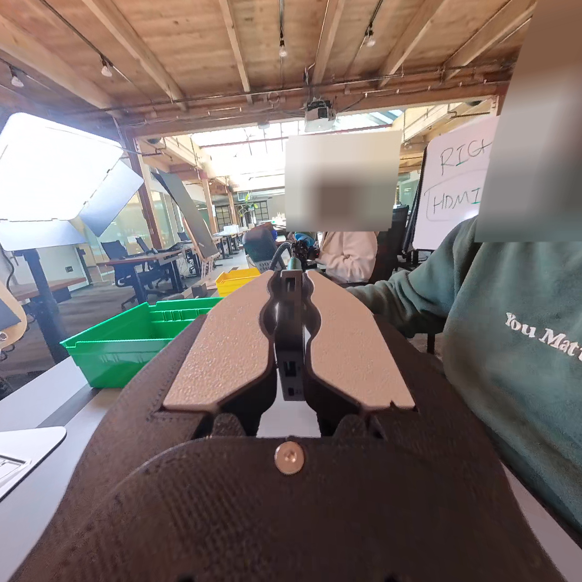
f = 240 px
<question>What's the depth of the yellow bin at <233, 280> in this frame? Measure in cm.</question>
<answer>94.4 centimeters</answer>
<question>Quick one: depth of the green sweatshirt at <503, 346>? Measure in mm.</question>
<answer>282 millimeters</answer>
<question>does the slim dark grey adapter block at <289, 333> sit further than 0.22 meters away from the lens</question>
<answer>no</answer>
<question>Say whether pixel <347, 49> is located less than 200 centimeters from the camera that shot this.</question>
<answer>no</answer>
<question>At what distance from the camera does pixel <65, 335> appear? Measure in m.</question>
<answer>0.682 meters</answer>
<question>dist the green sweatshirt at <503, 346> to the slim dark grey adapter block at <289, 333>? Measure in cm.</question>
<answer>29.8 centimeters</answer>
